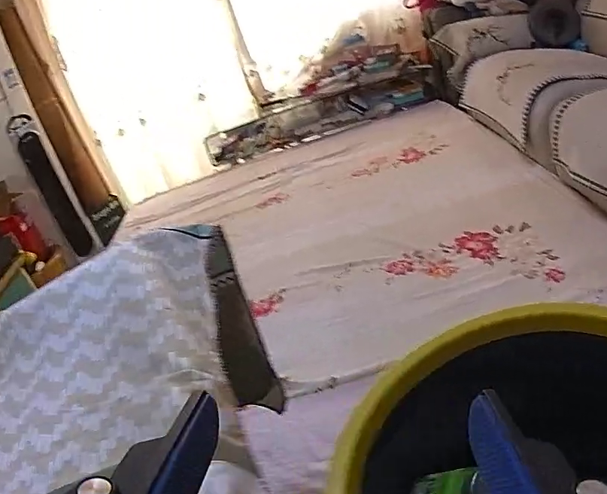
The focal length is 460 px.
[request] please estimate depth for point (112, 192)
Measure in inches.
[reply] 110.3
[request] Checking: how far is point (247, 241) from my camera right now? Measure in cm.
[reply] 162.3
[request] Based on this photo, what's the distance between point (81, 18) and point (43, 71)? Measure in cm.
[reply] 40.3
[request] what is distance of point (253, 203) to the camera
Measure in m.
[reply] 1.908
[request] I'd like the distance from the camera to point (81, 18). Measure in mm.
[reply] 2320
